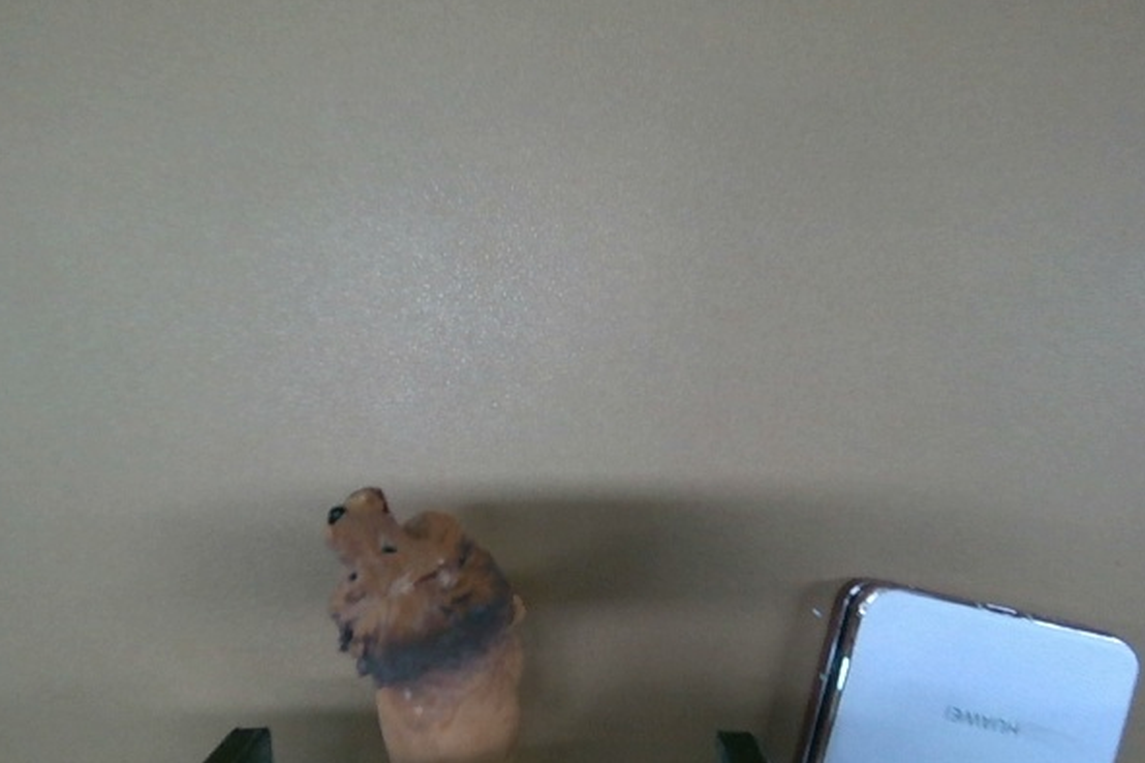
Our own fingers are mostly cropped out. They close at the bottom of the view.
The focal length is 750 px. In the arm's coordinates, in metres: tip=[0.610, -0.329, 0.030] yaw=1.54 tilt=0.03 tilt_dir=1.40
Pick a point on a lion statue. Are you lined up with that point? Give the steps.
Lion statue: at (431, 701)
Going straight down, the gripper lands at: (495, 749)
Offset right in the picture ≈ -0.012 m
Offset up in the picture ≈ 0.018 m
Picture right, in the arm's axes = (cos(yaw), sin(yaw)) = (cos(1.54), sin(1.54)) = (0.031, 1.000)
Picture up, in the arm's axes = (-sin(yaw), cos(yaw)) = (-1.000, 0.031)
Move = offset right · picture right + offset up · picture up = -0.012 · (0.031, 1.000) + 0.018 · (-1.000, 0.031) = (-0.018, -0.011) m
Target = tip + move = (0.610, -0.329) + (-0.018, -0.011) = (0.592, -0.340) m
Length of the move = √((-0.018)² + (-0.011)²) = 0.021 m
Lined up (within 0.02 m)? 0.021 ≥ 0.02, so no
